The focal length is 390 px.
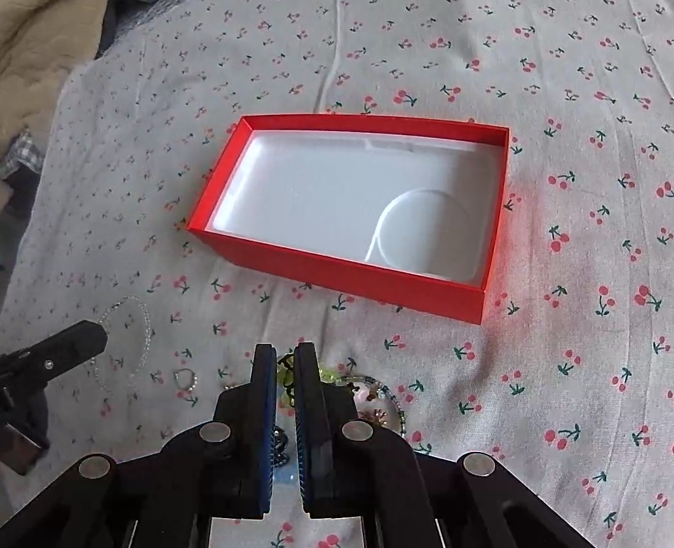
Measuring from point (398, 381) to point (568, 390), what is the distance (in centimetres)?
9.3

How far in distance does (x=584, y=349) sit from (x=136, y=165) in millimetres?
438

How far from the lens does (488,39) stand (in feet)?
0.864

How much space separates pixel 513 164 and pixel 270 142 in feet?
0.542

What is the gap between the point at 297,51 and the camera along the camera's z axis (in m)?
0.345

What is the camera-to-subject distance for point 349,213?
22.1 centimetres

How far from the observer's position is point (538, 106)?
0.743ft

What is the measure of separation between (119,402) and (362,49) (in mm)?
368

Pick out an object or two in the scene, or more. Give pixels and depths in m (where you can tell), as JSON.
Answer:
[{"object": "beige blanket", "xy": [17, 18], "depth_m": 0.502}, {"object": "clear necklace", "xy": [132, 342]}, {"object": "yellow-green bracelet", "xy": [328, 373]}, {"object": "small ring", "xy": [185, 378]}]

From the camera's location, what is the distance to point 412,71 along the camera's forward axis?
0.276 metres

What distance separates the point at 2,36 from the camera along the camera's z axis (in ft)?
1.724

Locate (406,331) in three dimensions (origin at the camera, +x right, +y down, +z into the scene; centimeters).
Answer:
(4.0, 3.3, 21.8)

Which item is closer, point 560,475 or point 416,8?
point 560,475

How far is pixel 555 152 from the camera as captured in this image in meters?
0.220

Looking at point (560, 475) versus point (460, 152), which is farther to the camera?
point (460, 152)

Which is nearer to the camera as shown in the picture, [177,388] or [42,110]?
[177,388]

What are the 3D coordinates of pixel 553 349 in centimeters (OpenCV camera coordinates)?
(11.4, 4.0, 18.1)

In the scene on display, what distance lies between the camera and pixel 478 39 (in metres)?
0.265
